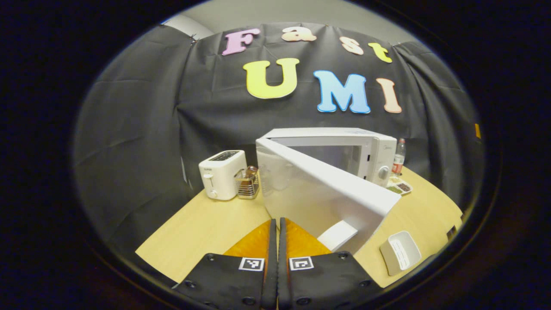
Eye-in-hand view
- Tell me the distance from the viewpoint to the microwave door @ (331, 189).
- Roughly 12.9 cm.
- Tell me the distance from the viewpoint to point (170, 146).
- Roughly 68.9 cm.
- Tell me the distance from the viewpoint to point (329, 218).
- Roughly 13.3 cm.
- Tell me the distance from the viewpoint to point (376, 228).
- Roughly 7.7 cm.
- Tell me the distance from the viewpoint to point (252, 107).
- Roughly 75.3 cm.
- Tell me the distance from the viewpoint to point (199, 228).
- Roughly 34.8 cm.
